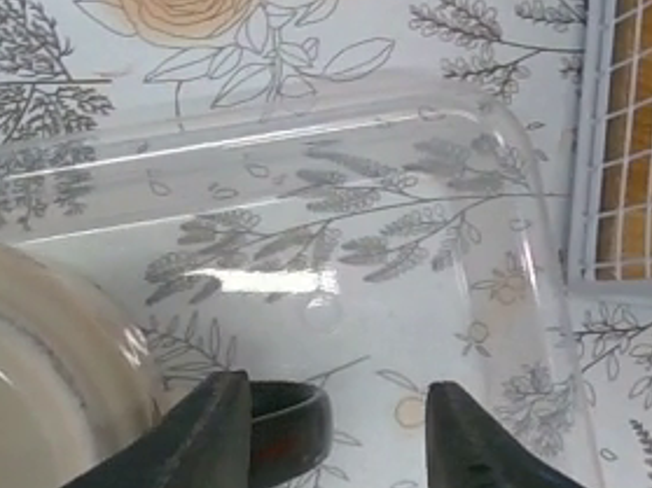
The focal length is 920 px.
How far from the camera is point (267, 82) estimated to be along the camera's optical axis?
23.4 cm

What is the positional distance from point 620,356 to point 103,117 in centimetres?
14.9

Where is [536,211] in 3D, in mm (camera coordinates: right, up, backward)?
(56, 9, -245)

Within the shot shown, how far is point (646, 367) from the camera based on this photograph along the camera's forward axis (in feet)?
0.814

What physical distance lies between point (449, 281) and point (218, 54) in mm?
82

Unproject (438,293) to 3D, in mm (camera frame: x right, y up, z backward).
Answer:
(29, -13, -238)

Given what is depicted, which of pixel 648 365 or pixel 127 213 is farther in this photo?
pixel 648 365

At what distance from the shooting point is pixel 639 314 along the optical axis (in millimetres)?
249

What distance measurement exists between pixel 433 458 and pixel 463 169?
120 mm

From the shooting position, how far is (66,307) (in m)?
0.138

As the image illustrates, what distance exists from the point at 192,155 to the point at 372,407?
0.078 metres

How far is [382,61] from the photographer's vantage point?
0.786 ft

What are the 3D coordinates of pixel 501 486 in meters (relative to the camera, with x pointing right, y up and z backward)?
(0.018, -0.026, -0.095)

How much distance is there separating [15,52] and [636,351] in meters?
0.178

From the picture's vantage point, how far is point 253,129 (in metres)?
0.232

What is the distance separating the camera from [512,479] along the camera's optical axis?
0.318 ft

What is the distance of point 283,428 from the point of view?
0.561 ft

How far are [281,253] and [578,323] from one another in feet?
0.271

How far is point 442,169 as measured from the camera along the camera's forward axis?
0.790ft

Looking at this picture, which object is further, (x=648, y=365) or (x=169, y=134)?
(x=648, y=365)
